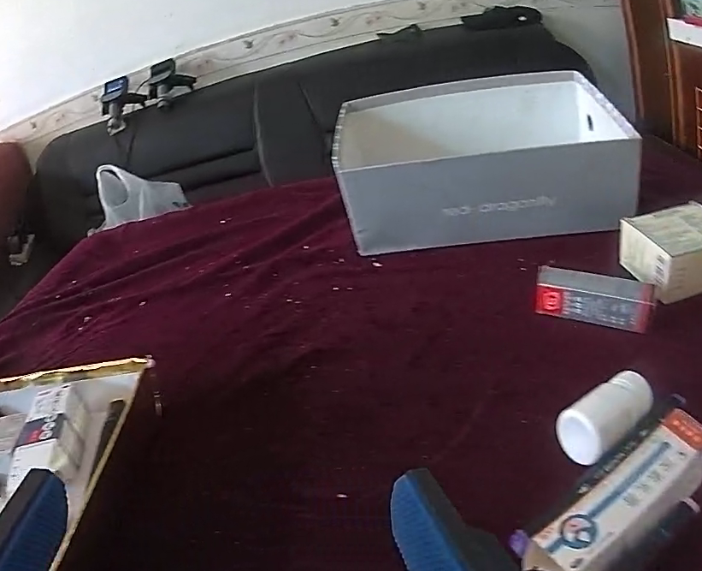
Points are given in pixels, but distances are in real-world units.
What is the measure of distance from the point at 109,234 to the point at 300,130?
845 mm

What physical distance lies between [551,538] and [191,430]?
24.9 cm

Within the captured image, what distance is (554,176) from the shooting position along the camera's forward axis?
0.448 meters

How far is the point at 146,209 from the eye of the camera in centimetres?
132.2

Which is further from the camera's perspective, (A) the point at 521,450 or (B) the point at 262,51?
(B) the point at 262,51

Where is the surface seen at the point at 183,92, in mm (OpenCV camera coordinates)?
(-522, -652, 1604)

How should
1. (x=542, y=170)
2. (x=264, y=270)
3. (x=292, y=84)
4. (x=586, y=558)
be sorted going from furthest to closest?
(x=292, y=84) > (x=264, y=270) > (x=542, y=170) > (x=586, y=558)

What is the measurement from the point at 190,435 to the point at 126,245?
0.444m

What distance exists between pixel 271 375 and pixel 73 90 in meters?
1.736

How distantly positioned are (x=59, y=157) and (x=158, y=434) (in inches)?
61.78

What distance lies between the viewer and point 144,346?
459 mm

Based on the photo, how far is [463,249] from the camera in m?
0.500

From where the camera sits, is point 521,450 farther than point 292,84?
No

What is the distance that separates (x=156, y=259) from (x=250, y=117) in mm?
986

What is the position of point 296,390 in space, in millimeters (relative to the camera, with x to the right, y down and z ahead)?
(-38, 74, 368)

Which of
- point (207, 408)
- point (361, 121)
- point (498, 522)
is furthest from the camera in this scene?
point (361, 121)

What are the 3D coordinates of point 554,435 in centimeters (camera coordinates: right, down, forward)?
(12.5, 8.3, 28.9)

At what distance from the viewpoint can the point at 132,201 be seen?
1317 mm

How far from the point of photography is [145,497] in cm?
29.6

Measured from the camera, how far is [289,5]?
156.2 cm

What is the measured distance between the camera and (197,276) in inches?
21.66

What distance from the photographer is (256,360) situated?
16.09 inches

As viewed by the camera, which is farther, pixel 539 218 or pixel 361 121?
pixel 361 121
